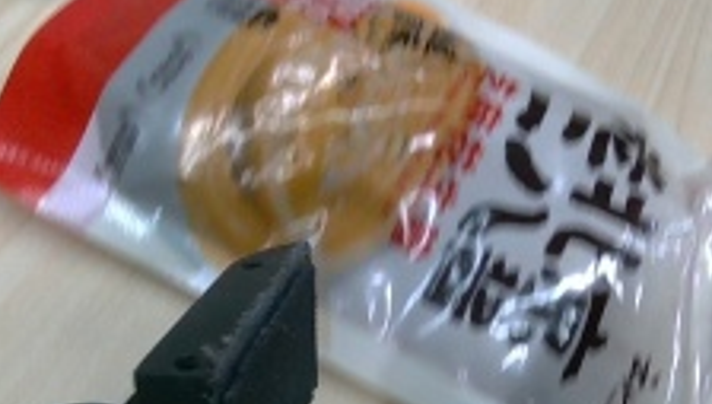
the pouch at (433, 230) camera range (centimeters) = 13.1
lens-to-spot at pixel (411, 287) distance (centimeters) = 12.9
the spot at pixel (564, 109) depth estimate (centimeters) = 13.8
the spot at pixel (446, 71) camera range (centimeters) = 14.2
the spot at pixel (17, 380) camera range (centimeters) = 13.5
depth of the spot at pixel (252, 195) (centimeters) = 13.6
